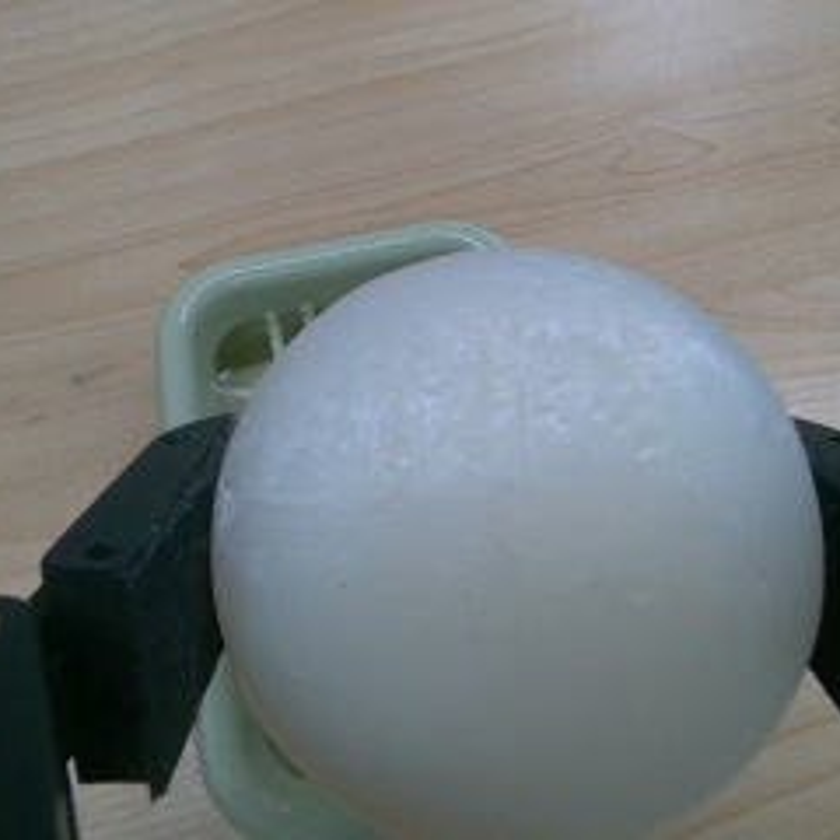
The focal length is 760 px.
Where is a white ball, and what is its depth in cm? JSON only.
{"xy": [523, 544], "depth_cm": 6.9}
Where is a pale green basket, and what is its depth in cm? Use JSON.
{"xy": [253, 299], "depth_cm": 17.3}
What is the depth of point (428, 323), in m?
0.077
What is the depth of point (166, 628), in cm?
7.3
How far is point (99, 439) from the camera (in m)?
0.190
